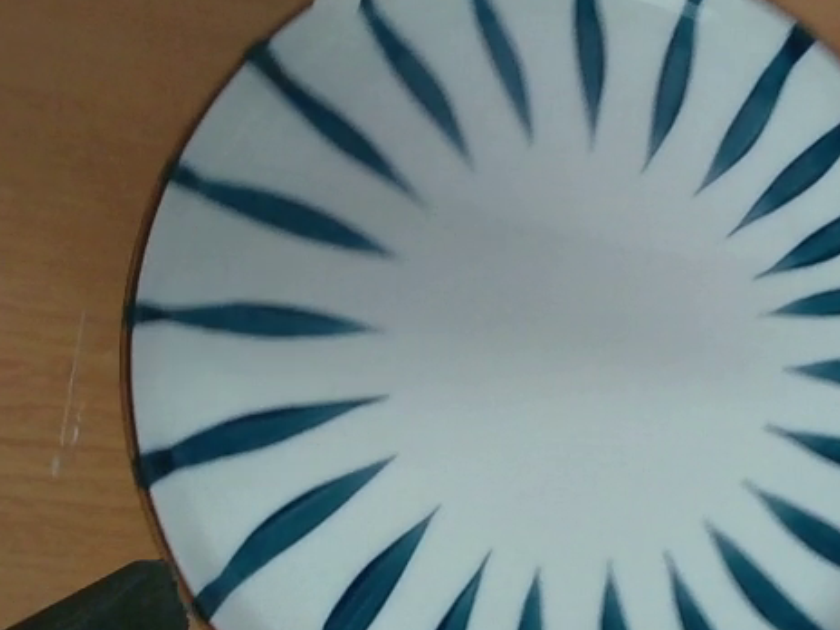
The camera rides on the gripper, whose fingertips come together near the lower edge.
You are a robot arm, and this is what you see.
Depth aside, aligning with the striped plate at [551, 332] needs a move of 8 millimeters to the right and 2 millimeters up.
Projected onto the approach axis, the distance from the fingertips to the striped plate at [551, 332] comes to 86 millimeters.
